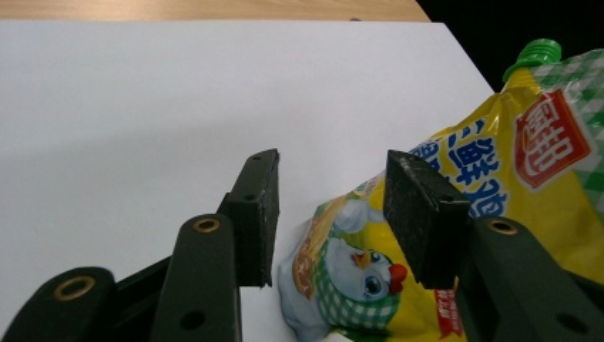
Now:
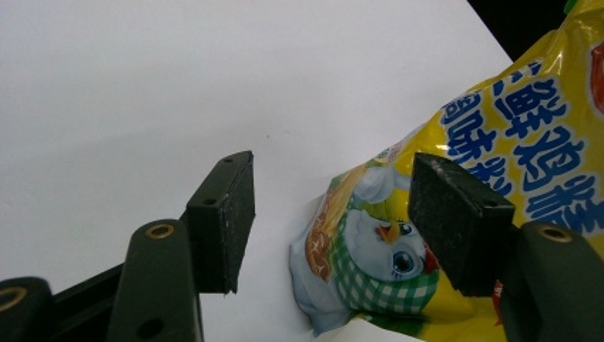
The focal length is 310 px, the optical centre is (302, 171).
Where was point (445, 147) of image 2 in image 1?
hidden
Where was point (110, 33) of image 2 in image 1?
[122, 74]
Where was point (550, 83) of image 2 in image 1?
[489, 141]
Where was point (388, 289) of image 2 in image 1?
[360, 308]
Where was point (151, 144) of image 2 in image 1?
[157, 175]
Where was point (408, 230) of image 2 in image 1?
[377, 258]
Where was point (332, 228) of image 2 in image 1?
[315, 253]
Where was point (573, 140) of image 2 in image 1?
[500, 192]
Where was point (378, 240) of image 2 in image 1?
[353, 265]
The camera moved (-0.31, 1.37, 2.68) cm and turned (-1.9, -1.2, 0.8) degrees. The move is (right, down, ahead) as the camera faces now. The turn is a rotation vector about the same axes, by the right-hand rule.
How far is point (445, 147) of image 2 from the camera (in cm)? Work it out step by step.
Match in image 1: hidden, so can't triangulate
Depth by eye ≈ 14.7 cm
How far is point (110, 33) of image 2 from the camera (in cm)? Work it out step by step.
Match in image 1: (122, 74)
Lens distortion: small
Without the rotation = (122, 74) rotated by (1.9, 1.2, -0.8) degrees = (127, 66)
Disparity in y = 66 − 33 = 33 px
Pixels from centre = 66 − 171 = -105 px
Depth = (focal length × move down − pixels from centre × move ahead) / disparity = (310 × 1.37 − (-105) × 2.68) / 33 = (424.7 − (-281.4)) / 33 = 706.1 / 33 = 21.4 cm
